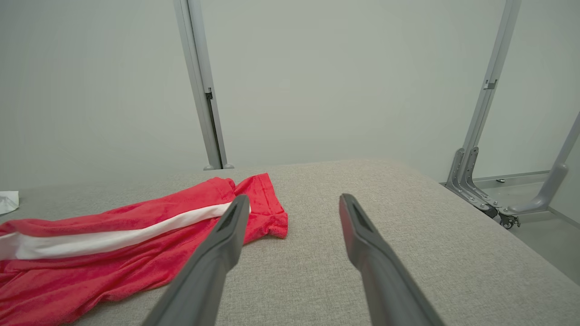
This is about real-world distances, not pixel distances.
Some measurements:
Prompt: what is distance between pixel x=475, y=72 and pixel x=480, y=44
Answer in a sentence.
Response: It's about 9.3 cm.

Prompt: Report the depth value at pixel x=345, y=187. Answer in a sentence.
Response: I'd estimate 39.5 cm.

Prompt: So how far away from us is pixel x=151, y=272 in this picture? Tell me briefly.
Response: Around 22.5 cm.

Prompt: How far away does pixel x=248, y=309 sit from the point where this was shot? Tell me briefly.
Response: Roughly 20.1 cm from the viewpoint.

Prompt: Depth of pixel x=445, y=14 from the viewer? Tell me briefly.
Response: About 70.0 cm.

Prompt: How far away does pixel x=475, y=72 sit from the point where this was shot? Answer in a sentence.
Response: That's 79.3 cm.

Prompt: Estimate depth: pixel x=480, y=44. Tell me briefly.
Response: Approximately 75.0 cm.

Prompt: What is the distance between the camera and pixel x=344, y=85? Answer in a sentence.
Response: The depth is 76.7 cm.

